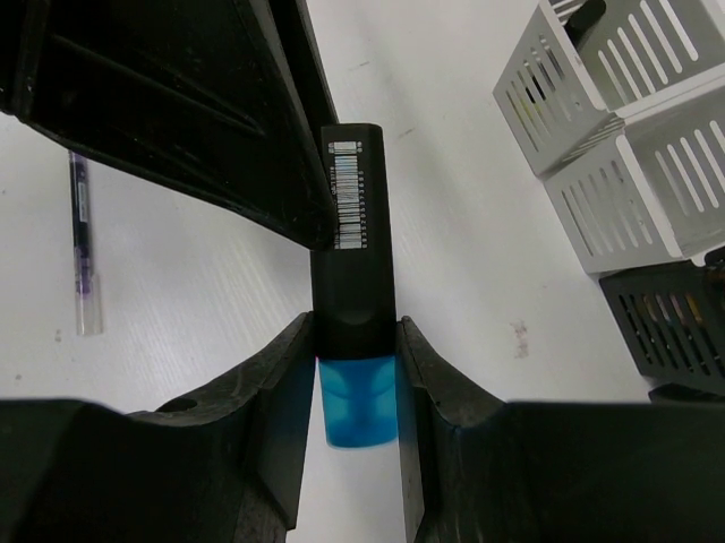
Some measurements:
The physical width of the blue-capped black highlighter comes out to 1.0in.
Based on the photo, the length of the blue-capped black highlighter is estimated at 4.0in.
